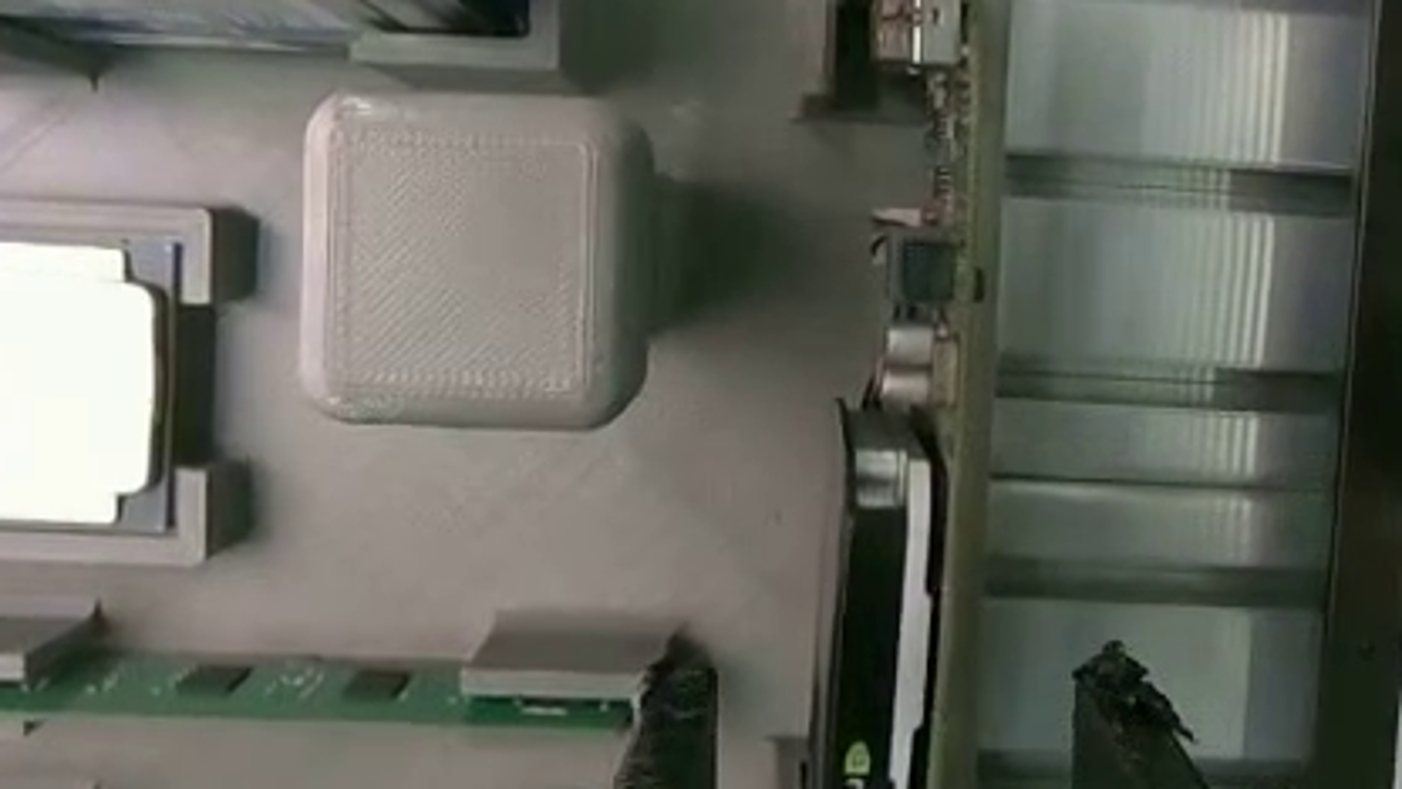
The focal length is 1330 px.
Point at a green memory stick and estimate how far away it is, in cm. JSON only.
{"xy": [237, 676], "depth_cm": 24.0}
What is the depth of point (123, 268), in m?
0.235
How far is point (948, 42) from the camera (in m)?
0.172
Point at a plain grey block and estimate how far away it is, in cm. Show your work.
Pixel: (483, 257)
Edges: (301, 261), (648, 261)
Apparent size = 648 - 301 = 347 px
Real size ~ 2.9 cm
Distance = focal length * real size / apparent size = 1330 * 2.9 / 347 = 11.1 cm
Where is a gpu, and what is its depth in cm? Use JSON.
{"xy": [874, 595], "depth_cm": 18.0}
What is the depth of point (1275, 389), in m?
0.264
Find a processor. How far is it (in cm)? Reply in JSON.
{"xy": [45, 375], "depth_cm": 23.3}
